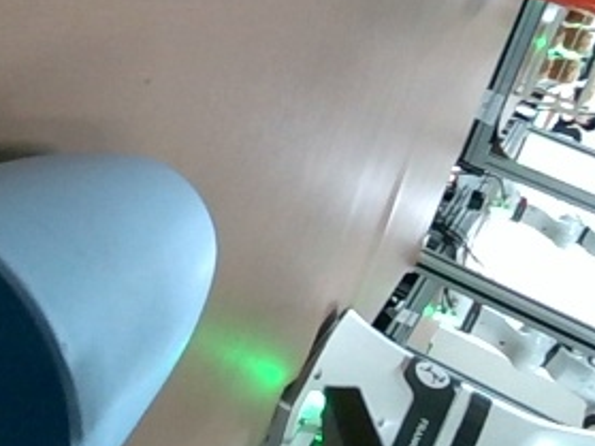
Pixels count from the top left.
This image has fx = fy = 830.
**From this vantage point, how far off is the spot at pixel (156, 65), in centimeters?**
28.0cm

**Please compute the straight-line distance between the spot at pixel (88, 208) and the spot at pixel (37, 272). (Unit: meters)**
0.032m

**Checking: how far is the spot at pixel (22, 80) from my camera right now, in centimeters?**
21.0cm

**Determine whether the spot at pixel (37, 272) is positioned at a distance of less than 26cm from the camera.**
yes

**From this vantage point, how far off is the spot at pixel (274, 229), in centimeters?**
53.4cm

